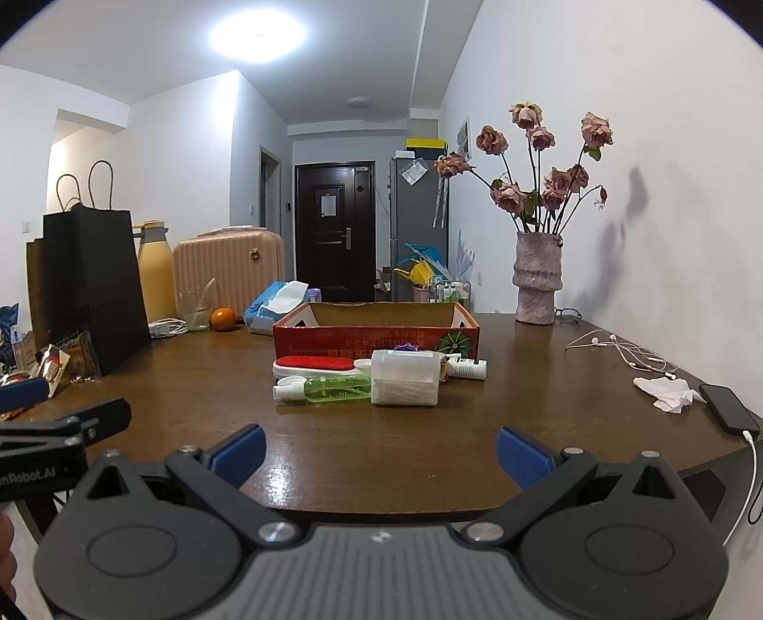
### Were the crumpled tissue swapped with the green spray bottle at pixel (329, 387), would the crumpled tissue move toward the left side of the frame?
Yes

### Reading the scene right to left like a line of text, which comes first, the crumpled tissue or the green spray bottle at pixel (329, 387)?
The crumpled tissue

